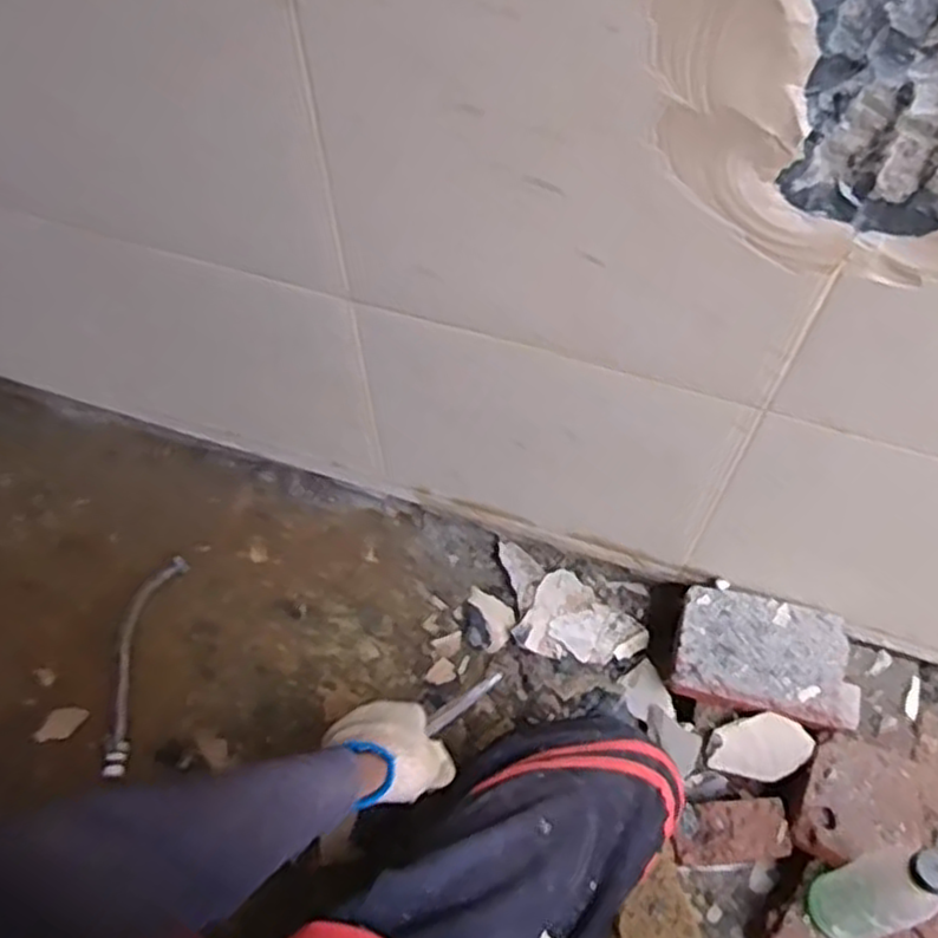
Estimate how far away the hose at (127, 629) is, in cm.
90.6
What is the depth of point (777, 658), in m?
0.802
